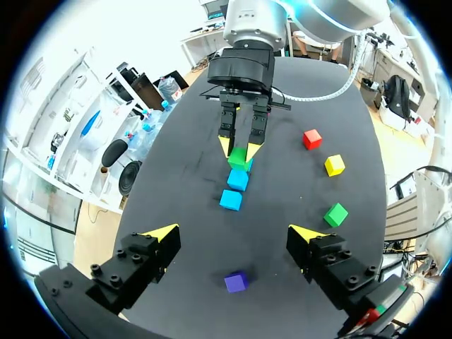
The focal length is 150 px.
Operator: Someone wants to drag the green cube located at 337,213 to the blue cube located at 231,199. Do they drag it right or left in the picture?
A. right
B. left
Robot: B
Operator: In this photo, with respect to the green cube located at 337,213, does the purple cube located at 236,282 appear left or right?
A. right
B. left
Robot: B
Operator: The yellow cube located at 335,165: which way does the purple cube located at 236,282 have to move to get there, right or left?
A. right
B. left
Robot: A
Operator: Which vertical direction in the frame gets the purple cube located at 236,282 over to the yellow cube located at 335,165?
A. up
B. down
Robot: A
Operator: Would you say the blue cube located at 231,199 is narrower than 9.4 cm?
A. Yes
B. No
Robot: A
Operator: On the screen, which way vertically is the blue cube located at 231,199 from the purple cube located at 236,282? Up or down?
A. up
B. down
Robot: A
